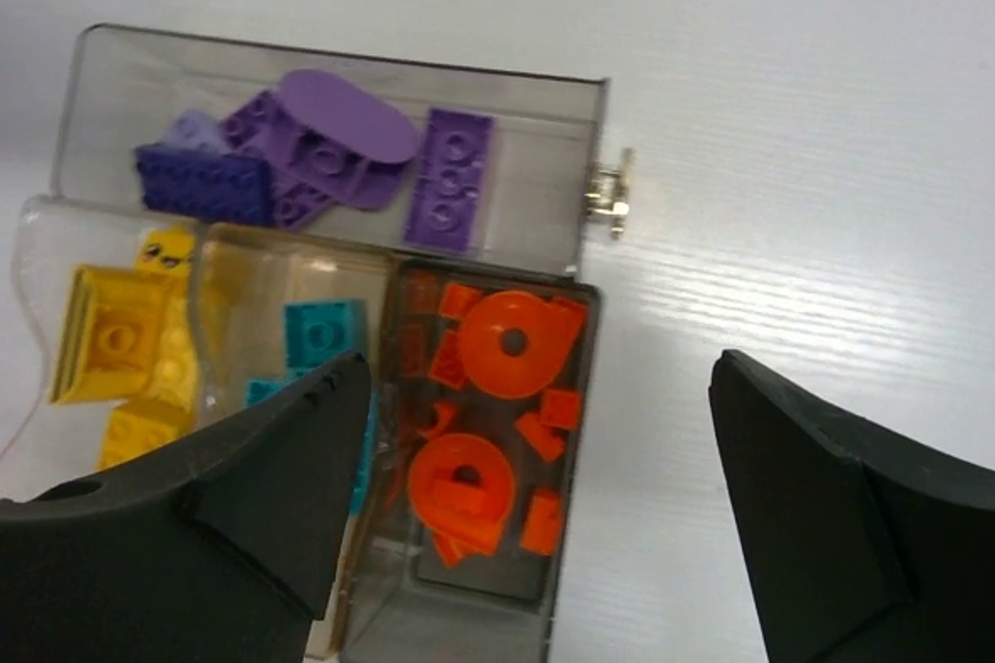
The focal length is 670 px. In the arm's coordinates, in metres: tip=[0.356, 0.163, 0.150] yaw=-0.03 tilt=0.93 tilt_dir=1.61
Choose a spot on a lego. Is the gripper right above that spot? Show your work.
Lego: pixel (447, 186)
Going straight down, the gripper lands at: (576, 343)
Error right in the image: about -0.057 m
Error up in the image: about 0.071 m
Image right, in the arm's axes = (cos(yaw), sin(yaw)) = (cos(-0.03), sin(-0.03)) = (1.000, -0.030)
Image up, in the arm's axes = (-sin(yaw), cos(yaw)) = (0.030, 1.000)
Move = error right * image right + error up * image up = -0.057 * (1.000, -0.030) + 0.071 * (0.030, 1.000) = (-0.055, 0.073) m
Goal = tip + move = (0.356, 0.163) + (-0.055, 0.073) = (0.301, 0.236) m
Length of the move = sqrt((-0.055)^2 + 0.073^2) = 0.091 m
Lined up (within 0.02 m)? 0.091 >= 0.02, so no
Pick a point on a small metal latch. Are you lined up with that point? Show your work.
Small metal latch: pixel (609, 183)
Going straight down, the gripper lands at: (576, 343)
Error right in the image: about 0.016 m
Error up in the image: about 0.067 m
Image right, in the arm's axes = (cos(yaw), sin(yaw)) = (cos(-0.03), sin(-0.03)) = (1.000, -0.030)
Image up, in the arm's axes = (-sin(yaw), cos(yaw)) = (0.030, 1.000)
Move = error right * image right + error up * image up = 0.016 * (1.000, -0.030) + 0.067 * (0.030, 1.000) = (0.018, 0.067) m
Goal = tip + move = (0.356, 0.163) + (0.018, 0.067) = (0.374, 0.230) m
Length of the move = sqrt(0.018^2 + 0.067^2) = 0.069 m
Lined up (within 0.02 m)? 0.069 >= 0.02, so no
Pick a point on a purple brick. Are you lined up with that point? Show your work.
Purple brick: pixel (196, 132)
Going straight down, the gripper lands at: (576, 343)
Error right in the image: about -0.178 m
Error up in the image: about 0.101 m
Image right, in the arm's axes = (cos(yaw), sin(yaw)) = (cos(-0.03), sin(-0.03)) = (1.000, -0.030)
Image up, in the arm's axes = (-sin(yaw), cos(yaw)) = (0.030, 1.000)
Move = error right * image right + error up * image up = -0.178 * (1.000, -0.030) + 0.101 * (0.030, 1.000) = (-0.175, 0.106) m
Goal = tip + move = (0.356, 0.163) + (-0.175, 0.106) = (0.181, 0.269) m
Length of the move = sqrt((-0.175)^2 + 0.106^2) = 0.205 m
Lined up (within 0.02 m)? 0.205 >= 0.02, so no
